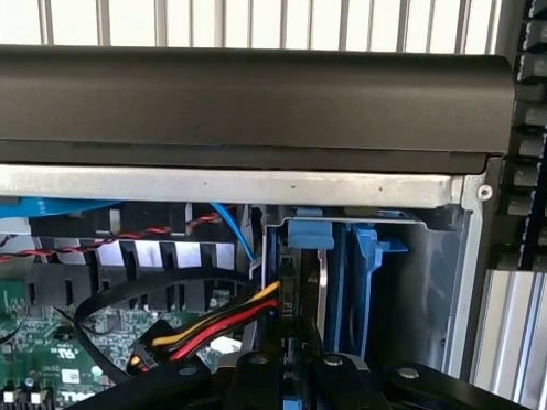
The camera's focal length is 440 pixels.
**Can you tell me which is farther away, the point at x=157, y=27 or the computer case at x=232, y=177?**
Looks like the point at x=157, y=27.

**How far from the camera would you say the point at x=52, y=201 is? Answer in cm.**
It's 14.8 cm away.

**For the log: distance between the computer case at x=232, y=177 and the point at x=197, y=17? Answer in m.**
Estimated: 0.201 m.

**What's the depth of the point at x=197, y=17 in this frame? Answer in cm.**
Depth: 29.6 cm.

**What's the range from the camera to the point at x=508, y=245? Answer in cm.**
The depth is 30.2 cm.

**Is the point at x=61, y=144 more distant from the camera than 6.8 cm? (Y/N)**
Y

